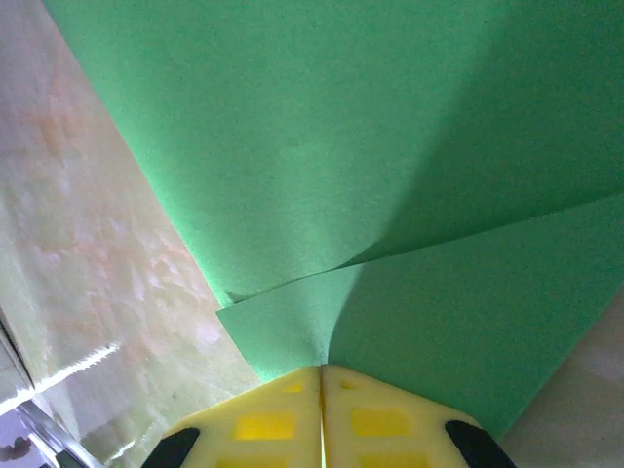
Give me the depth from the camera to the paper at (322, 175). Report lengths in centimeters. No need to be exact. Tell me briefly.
The depth of the paper at (322, 175) is 7 centimeters.
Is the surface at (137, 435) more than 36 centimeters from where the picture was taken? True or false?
False.
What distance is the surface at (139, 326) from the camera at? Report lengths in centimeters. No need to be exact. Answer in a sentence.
From the lens, the surface at (139, 326) is about 15 centimeters away.
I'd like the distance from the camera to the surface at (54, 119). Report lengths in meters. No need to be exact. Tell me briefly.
The surface at (54, 119) is at a depth of 0.14 meters.
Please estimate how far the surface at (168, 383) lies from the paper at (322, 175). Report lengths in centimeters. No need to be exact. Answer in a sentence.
The actual distance between the surface at (168, 383) and the paper at (322, 175) is close to 13 centimeters.
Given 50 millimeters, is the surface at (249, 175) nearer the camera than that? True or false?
False.
